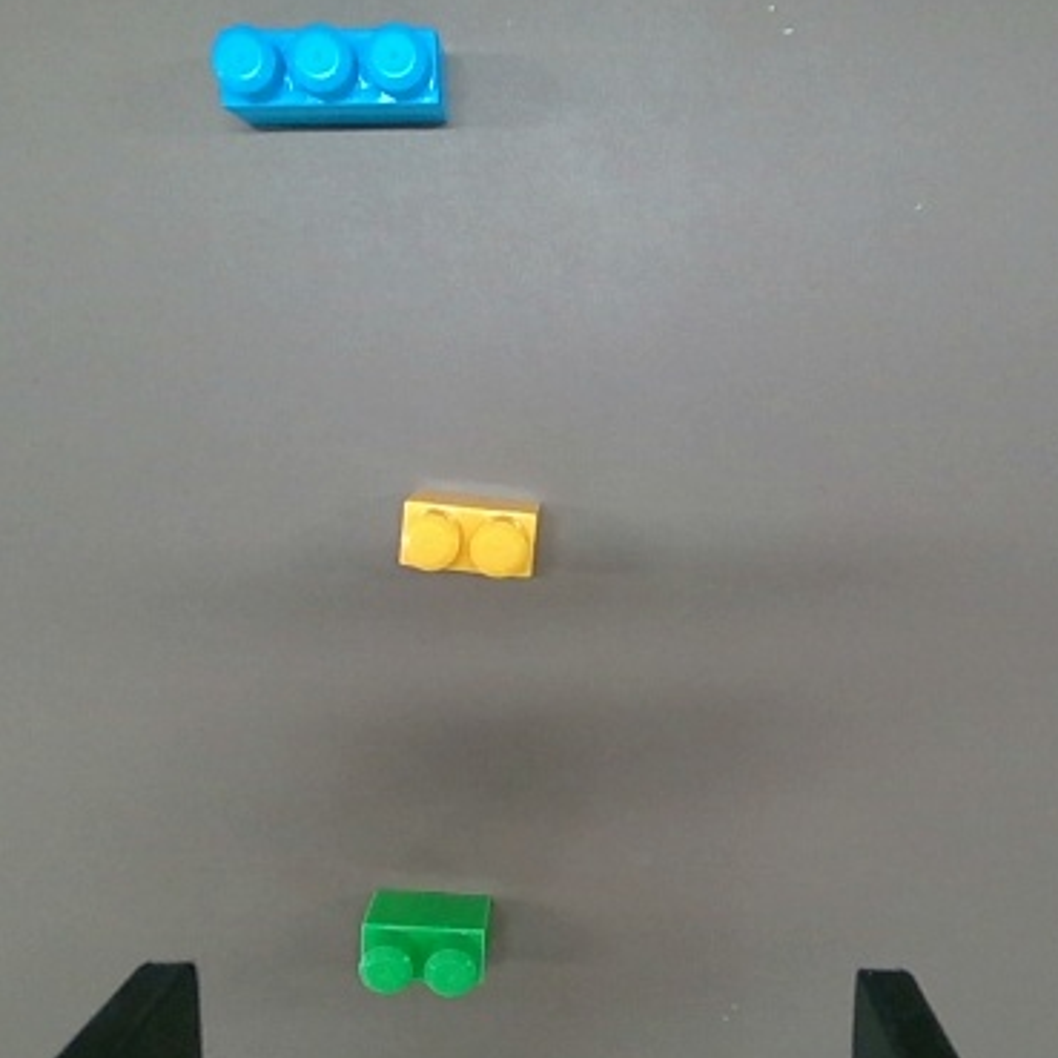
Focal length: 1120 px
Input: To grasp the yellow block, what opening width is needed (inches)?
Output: roughly 1.4 inches
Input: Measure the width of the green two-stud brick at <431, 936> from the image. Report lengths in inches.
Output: roughly 2.5 inches
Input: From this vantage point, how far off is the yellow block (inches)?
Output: roughly 20.4 inches
